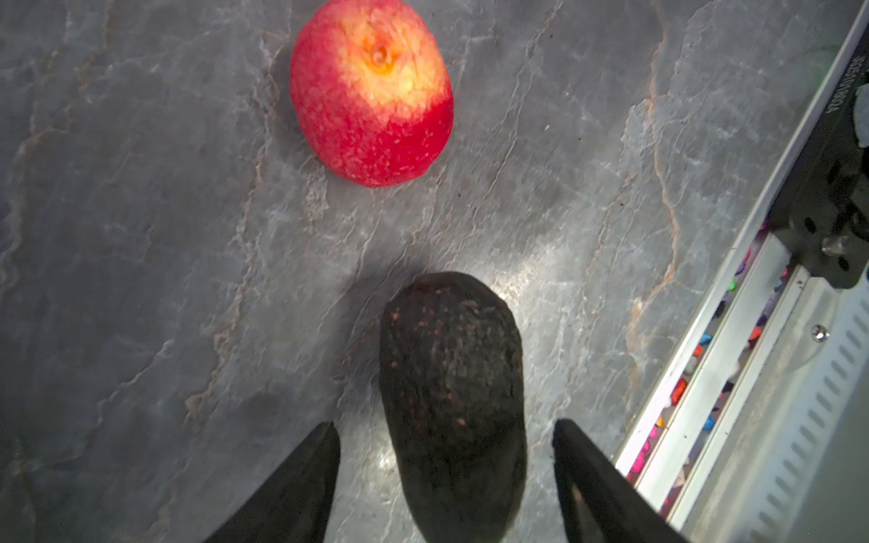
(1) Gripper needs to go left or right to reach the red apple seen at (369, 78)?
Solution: Looks like left.
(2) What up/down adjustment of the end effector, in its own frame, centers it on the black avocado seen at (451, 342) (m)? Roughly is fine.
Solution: It's 0.03 metres up.
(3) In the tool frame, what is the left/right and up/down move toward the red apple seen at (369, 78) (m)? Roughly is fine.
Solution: Move 0.02 metres left and 0.09 metres up.
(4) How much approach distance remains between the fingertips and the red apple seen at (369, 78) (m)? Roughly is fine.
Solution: That'd be 0.03 metres.
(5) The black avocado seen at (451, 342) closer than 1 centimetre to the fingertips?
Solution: No
